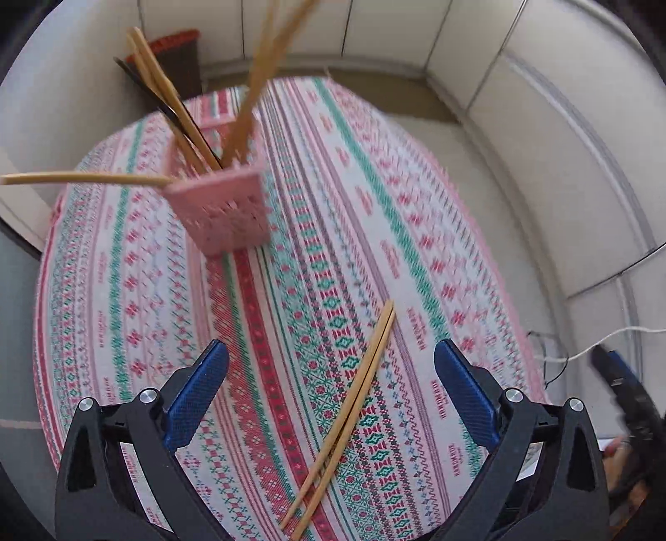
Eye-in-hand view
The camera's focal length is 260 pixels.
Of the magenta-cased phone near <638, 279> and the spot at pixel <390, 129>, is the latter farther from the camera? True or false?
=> This photo doesn't show any magenta-cased phone.
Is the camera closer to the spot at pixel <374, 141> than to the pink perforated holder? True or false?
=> false
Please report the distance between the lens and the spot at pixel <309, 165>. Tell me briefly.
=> Approximately 279 mm.
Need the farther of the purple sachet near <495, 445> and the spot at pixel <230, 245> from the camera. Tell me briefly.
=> The camera can't see the purple sachet from here.
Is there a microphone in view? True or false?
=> false
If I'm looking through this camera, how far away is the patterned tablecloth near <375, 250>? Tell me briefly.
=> Close to 247 mm.
